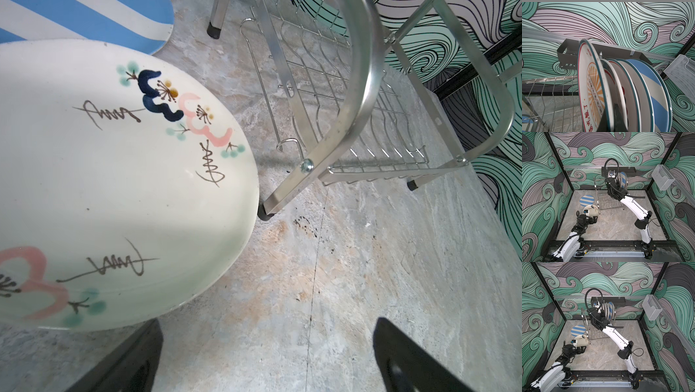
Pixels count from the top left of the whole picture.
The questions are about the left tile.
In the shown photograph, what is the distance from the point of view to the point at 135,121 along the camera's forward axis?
18.5 centimetres

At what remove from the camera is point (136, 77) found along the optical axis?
194 mm

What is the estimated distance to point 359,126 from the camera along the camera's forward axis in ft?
0.396

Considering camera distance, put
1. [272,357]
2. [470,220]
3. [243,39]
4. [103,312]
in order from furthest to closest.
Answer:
[470,220]
[243,39]
[272,357]
[103,312]

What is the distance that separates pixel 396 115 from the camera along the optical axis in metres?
0.465

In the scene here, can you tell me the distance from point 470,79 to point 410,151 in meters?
0.501

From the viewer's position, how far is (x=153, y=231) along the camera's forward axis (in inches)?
6.28

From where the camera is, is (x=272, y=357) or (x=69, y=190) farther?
(x=272, y=357)

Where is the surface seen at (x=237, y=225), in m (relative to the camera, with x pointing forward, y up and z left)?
(0.181, -0.023, 0.019)

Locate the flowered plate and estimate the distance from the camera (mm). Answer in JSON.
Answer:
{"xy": [95, 187], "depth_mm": 154}

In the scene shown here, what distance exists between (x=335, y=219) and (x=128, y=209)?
0.211 meters

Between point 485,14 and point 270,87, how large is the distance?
2.176ft

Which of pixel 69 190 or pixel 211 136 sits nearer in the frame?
pixel 69 190

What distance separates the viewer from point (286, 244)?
0.215 metres

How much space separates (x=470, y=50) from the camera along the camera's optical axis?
299 millimetres

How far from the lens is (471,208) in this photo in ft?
1.572

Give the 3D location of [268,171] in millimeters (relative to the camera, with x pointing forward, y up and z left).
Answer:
(241, 25, -8)

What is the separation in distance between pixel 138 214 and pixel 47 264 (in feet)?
0.170
